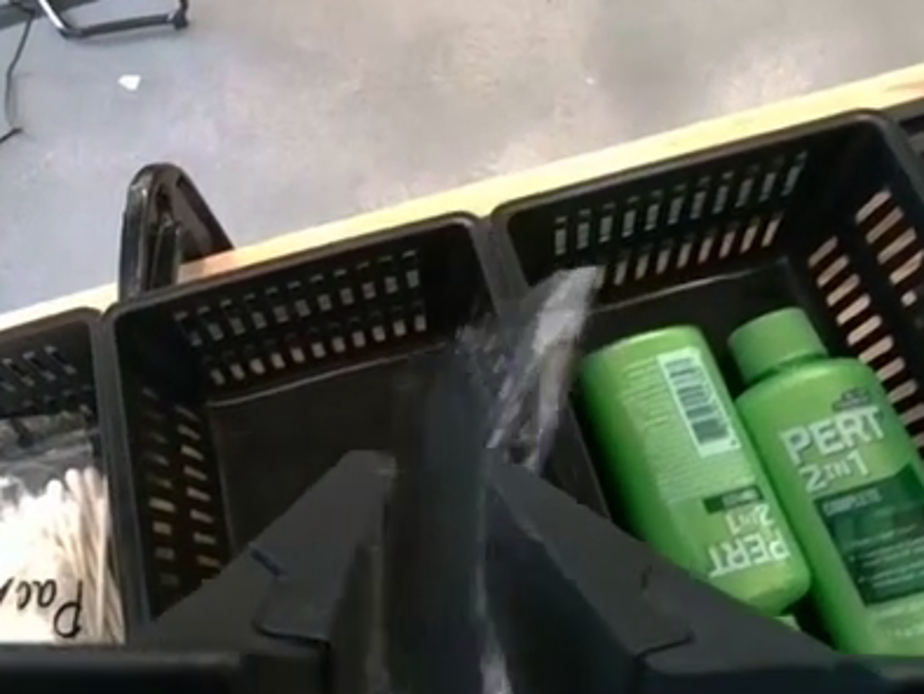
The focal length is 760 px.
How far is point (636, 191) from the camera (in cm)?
21.0
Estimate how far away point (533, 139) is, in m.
1.248
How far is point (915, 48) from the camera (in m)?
1.194
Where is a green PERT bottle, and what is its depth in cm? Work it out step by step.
Pixel: (906, 596)
Edge pixels: (796, 532), (923, 462)
Span in the image = √((923 − 796)² + (532 − 462)²) = 145 px
True span ≈ 3.7 cm
Depth = focal length × true span / span in the image = 760 × 3.7 / 145 = 19.4 cm
